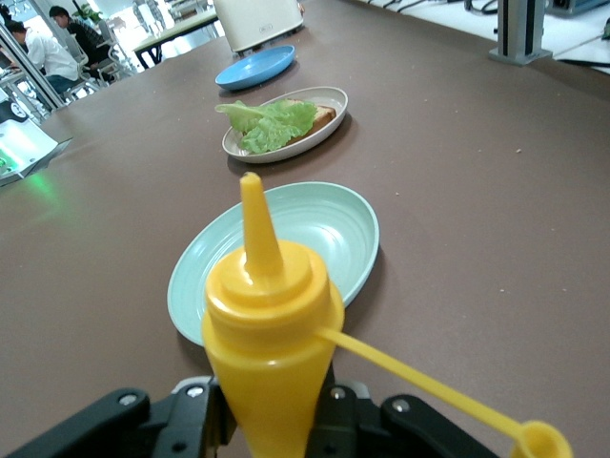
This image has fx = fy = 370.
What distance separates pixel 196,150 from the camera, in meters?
Its depth is about 0.642 m.
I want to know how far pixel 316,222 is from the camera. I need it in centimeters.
I'd estimate 36.8 cm.
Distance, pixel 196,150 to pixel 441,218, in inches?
approx 18.2 in
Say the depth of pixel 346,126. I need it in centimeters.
Depth: 52.3 cm.
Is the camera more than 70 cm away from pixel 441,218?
no
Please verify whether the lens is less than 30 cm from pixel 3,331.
no
